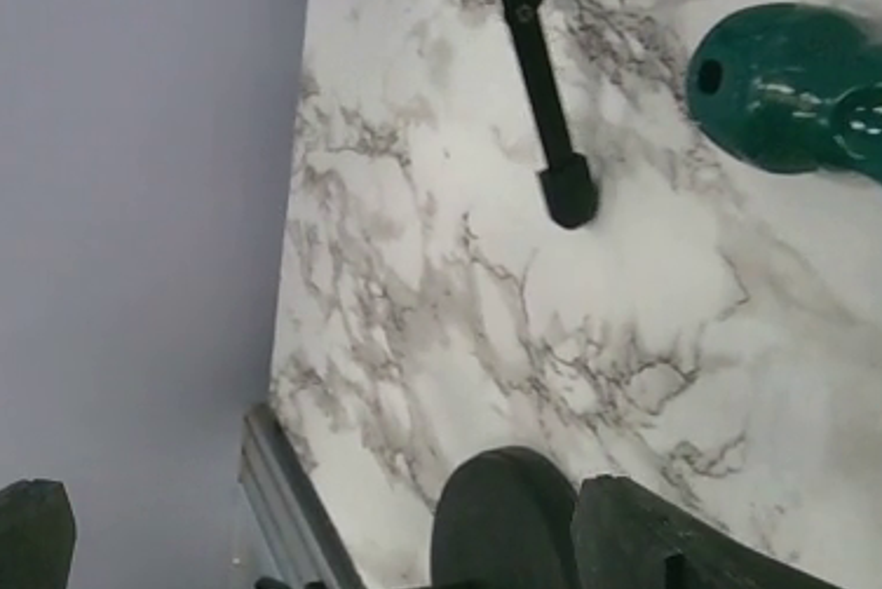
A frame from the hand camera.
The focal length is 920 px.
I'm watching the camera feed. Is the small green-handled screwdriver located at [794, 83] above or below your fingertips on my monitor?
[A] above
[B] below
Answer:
[A]
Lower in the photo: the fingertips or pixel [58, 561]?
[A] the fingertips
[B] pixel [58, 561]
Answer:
[B]
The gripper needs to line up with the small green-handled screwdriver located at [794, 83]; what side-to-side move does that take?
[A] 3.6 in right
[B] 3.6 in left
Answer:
[A]
